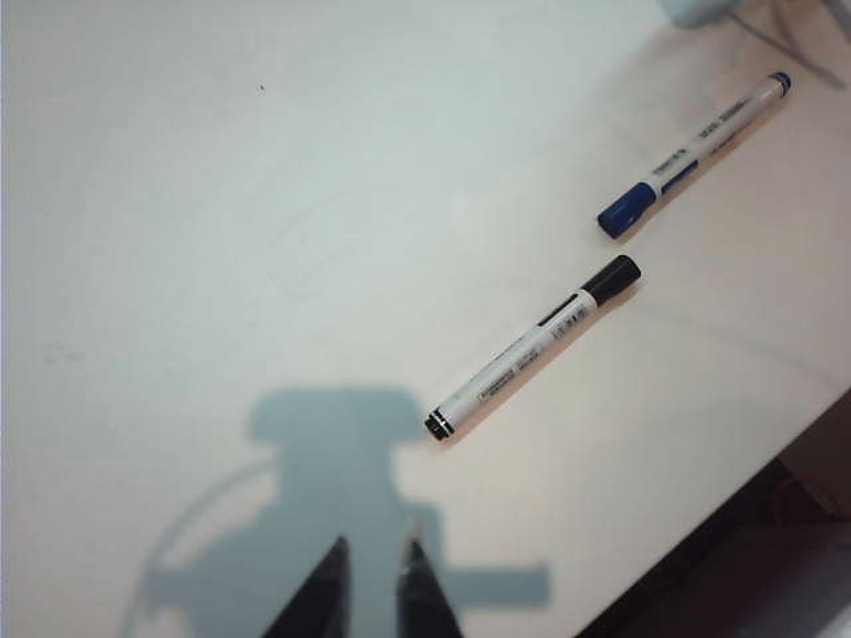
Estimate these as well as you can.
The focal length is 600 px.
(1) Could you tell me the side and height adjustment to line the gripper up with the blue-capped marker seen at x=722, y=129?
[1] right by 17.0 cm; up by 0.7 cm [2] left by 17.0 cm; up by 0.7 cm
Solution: 1
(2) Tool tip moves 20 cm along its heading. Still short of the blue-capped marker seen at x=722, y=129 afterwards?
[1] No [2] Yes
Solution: 2
